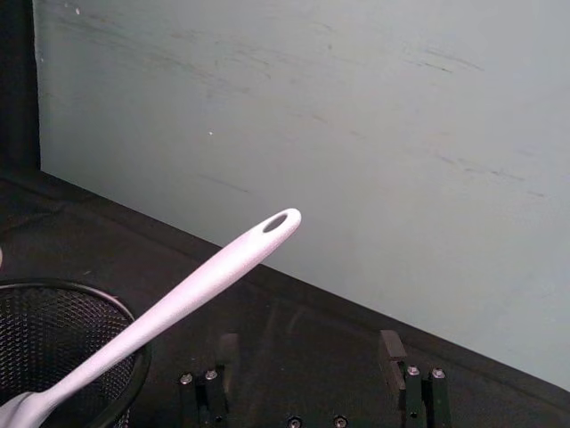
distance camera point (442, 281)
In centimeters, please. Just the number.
68.3
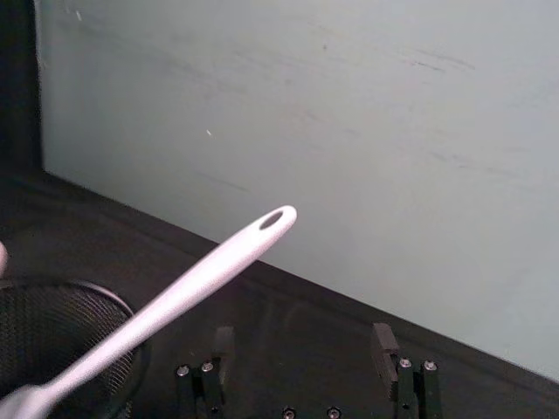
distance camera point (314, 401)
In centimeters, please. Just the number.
27.0
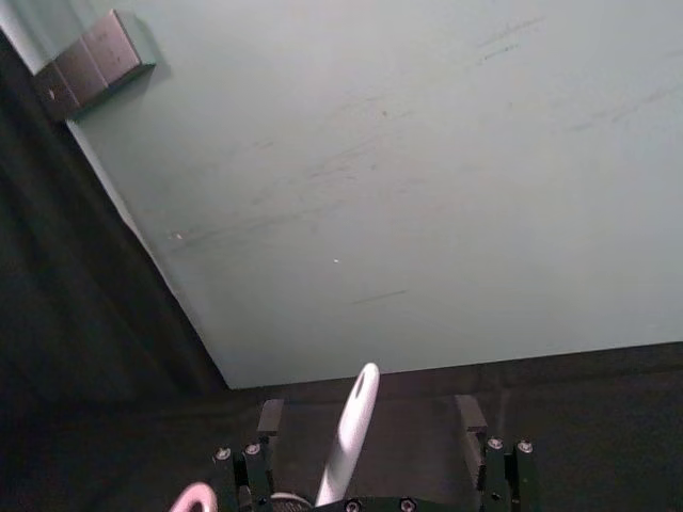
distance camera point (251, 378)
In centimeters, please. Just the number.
99.9
